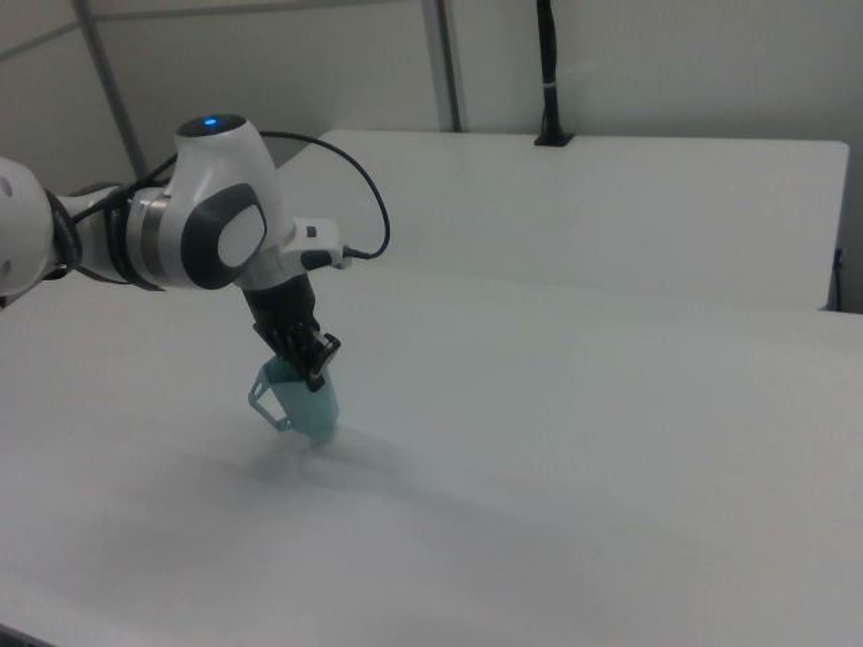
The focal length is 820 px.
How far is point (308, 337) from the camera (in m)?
0.94
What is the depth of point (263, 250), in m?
0.85
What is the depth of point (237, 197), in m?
0.78
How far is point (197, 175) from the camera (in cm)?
76.3
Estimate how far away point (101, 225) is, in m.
0.77
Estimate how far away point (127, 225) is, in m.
0.76
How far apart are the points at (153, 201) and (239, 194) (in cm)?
7.9
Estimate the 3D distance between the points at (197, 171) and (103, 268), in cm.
13.4
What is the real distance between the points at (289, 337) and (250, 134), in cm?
24.8
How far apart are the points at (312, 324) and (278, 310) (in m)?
0.05
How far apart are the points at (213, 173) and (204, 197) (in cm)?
2.9
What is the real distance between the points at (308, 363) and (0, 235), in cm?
47.2
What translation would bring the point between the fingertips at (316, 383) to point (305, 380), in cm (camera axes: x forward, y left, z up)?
-1.3, 1.2, 0.4
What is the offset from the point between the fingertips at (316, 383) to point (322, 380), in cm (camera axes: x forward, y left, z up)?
-1.4, -1.0, 0.4
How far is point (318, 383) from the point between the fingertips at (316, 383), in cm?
2.0
